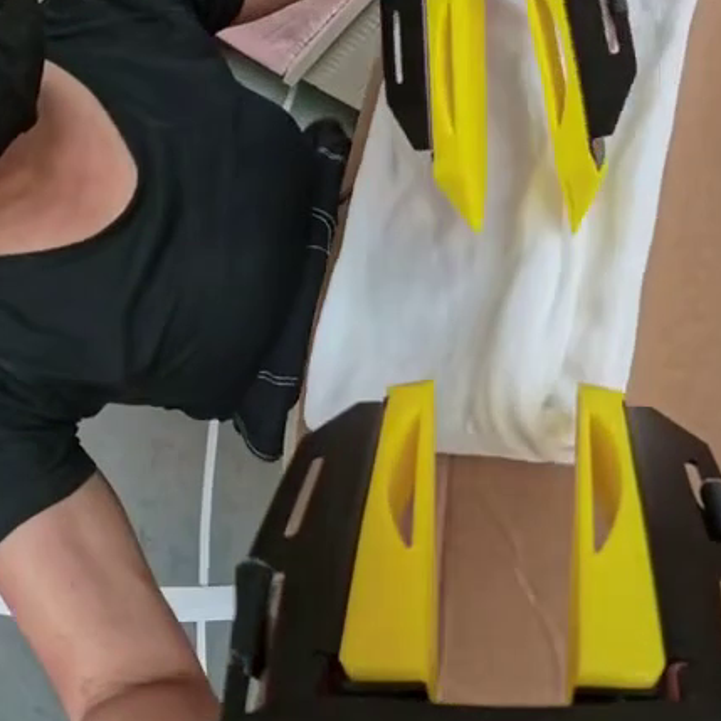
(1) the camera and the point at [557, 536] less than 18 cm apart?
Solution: No
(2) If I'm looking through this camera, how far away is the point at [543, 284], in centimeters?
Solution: ~31.7 cm
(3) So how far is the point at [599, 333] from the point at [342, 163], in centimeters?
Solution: ~58.3 cm
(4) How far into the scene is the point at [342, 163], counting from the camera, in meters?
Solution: ~0.748 m
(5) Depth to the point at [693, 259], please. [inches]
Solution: ~9.7 in
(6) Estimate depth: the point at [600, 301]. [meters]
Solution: ~0.291 m
